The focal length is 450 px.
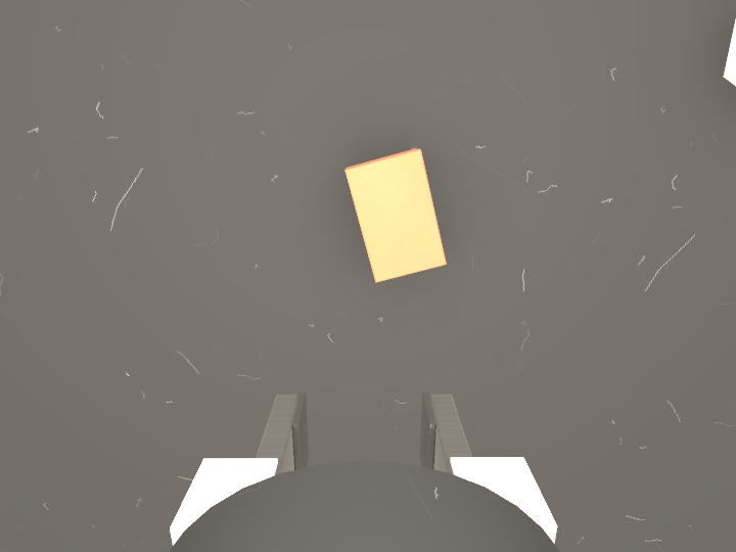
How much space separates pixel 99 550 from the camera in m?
0.249

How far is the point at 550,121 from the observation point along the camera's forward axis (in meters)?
0.186

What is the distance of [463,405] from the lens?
22.5cm

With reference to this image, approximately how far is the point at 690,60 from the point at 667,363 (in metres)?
0.137

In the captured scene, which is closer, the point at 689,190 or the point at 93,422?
the point at 689,190

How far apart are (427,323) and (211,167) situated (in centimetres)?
11.9

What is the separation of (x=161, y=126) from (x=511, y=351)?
18.7cm

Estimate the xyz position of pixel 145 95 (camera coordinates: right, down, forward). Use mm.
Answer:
(-90, -73, 181)

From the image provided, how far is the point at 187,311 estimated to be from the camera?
208 millimetres

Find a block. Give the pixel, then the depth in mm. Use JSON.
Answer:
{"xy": [397, 215], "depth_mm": 178}

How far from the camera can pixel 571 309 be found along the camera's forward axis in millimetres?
210

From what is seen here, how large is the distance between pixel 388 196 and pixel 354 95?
4.5cm

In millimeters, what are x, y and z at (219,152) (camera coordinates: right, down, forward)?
(-63, -52, 188)

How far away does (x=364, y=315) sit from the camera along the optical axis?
21.0cm

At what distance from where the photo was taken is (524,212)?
0.197 metres

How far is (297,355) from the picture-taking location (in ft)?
0.707

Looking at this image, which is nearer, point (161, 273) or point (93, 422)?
point (161, 273)

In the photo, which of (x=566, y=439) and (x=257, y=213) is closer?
(x=257, y=213)
